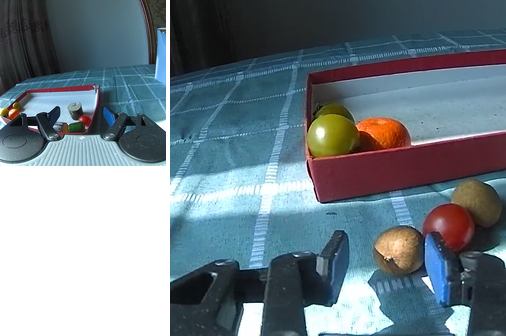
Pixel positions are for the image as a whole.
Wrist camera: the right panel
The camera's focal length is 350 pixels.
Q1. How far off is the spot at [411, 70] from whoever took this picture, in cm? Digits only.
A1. 37.7

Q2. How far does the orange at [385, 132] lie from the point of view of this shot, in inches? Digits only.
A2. 9.3

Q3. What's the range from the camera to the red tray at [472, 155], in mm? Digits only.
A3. 220

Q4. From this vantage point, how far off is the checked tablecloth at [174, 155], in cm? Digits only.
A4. 32.6

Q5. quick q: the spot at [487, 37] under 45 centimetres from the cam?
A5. No.

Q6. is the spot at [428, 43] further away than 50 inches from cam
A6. No.

